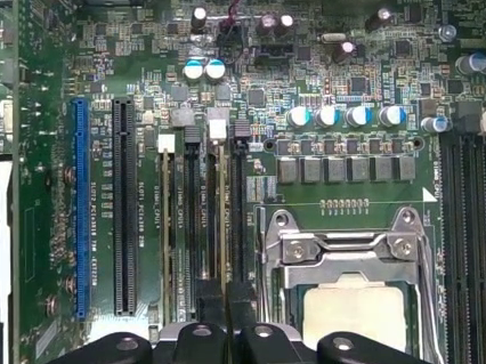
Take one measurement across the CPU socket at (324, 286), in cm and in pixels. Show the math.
Actual size: about 7.5 cm
Edges: (259, 287), (434, 286)
Apparent size = sqrt((434 - 259)^2 + (287 - 286)^2) = 175 px
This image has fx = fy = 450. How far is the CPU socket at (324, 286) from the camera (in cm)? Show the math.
Depth = focal length * actual size / apparent size = 450 * 7.5 / 175 = 19.3 cm
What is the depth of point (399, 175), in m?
0.197
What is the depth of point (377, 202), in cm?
19.8
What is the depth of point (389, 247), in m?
0.192
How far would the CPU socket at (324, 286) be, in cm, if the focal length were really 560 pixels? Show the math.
Depth = focal length * actual size / apparent size = 560 * 7.5 / 175 = 24.0 cm
